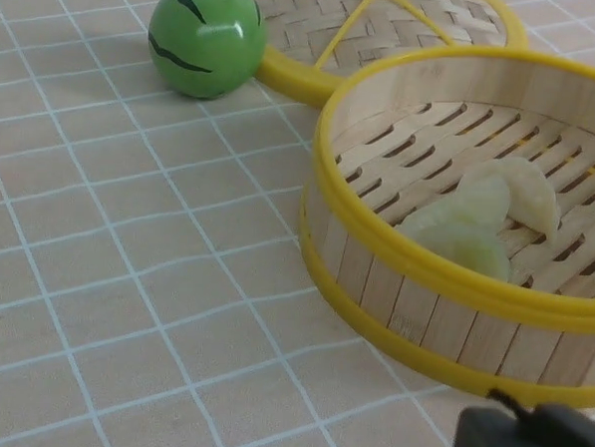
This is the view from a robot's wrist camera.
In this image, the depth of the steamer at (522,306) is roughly 15.8 in.
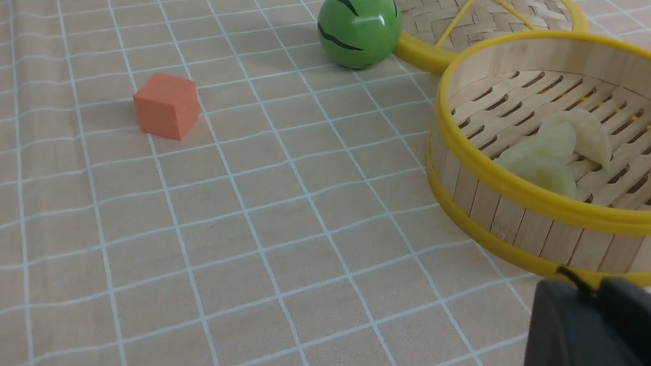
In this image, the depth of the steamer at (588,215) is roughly 15.1 in.
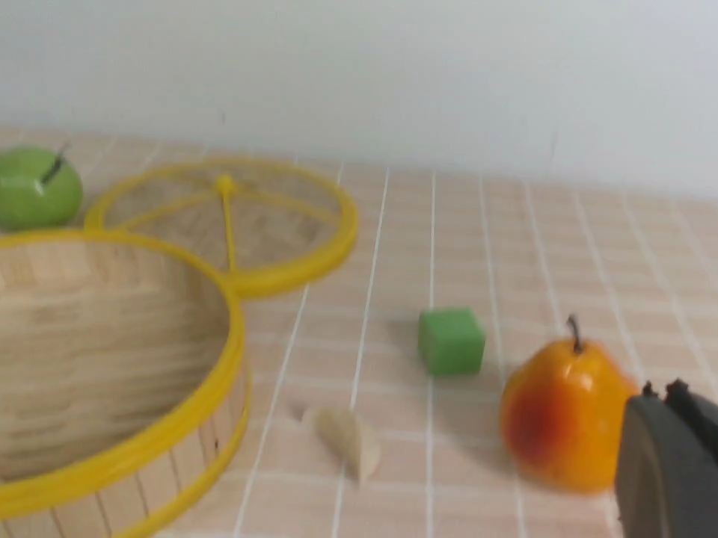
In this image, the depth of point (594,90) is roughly 24.9 in.
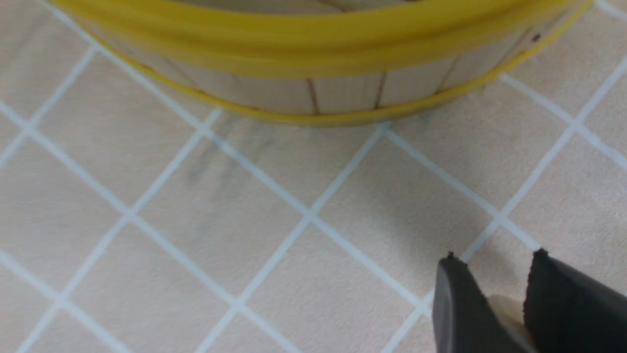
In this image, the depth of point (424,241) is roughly 6.0 in.
